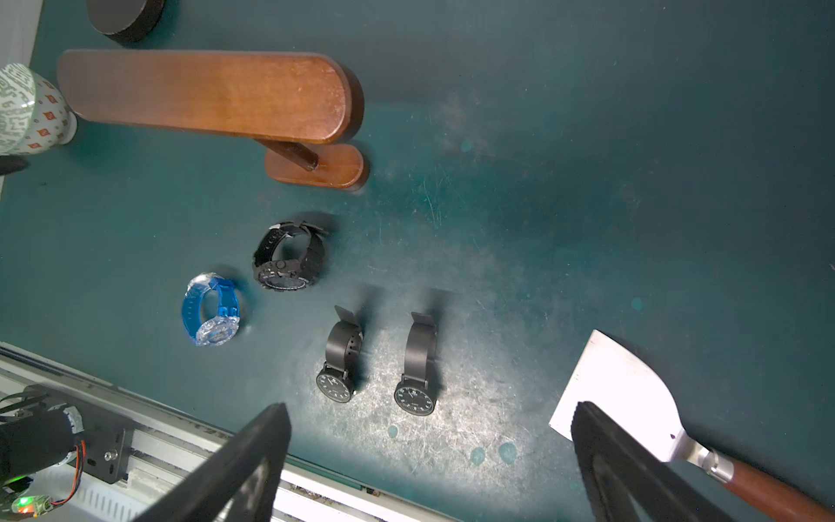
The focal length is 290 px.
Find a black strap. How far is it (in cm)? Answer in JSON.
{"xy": [422, 341], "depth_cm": 26.8}
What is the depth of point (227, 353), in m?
0.356
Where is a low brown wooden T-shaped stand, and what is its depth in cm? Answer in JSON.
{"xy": [282, 98], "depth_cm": 18.1}
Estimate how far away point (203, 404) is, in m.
0.358
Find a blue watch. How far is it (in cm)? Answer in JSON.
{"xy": [212, 332], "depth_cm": 32.0}
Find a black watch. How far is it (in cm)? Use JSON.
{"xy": [285, 274], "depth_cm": 29.1}
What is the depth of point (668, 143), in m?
0.267
